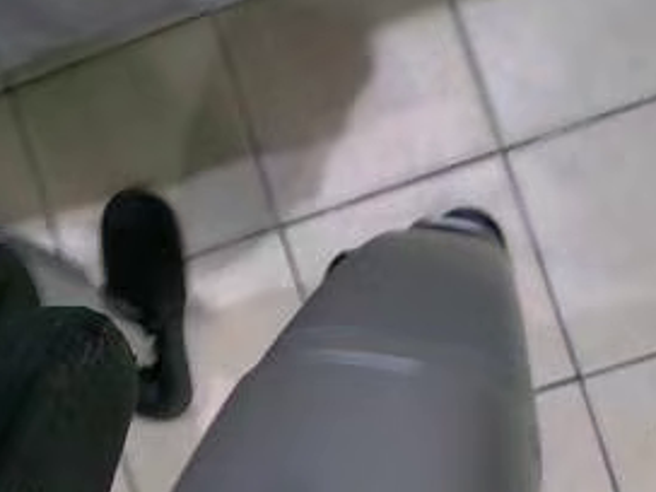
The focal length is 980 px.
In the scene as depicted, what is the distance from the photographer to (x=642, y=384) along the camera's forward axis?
674 millimetres

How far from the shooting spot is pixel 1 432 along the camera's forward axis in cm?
7.3

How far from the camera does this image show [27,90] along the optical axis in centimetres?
73.7

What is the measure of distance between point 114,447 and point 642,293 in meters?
0.621

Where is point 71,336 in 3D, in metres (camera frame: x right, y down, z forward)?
(-0.024, 0.009, 0.093)

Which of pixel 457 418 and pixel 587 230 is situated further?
pixel 587 230

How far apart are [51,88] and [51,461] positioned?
69.2cm

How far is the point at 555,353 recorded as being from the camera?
0.681 m

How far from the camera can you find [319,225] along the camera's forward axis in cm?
70.4

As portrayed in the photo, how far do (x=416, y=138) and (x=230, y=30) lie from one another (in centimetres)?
15.6

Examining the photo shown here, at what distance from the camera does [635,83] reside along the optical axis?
26.45 inches

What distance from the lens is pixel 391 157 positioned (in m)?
0.695

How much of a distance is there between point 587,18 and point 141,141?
331mm

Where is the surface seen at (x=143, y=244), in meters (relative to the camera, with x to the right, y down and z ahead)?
(-0.130, 0.000, 0.693)

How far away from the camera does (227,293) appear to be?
2.351 ft

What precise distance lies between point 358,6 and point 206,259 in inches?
8.37

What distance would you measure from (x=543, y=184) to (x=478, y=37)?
0.370ft

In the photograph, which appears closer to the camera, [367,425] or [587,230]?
[367,425]

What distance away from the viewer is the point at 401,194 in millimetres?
692

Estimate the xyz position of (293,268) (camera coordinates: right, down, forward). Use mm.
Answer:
(-25, 17, 708)
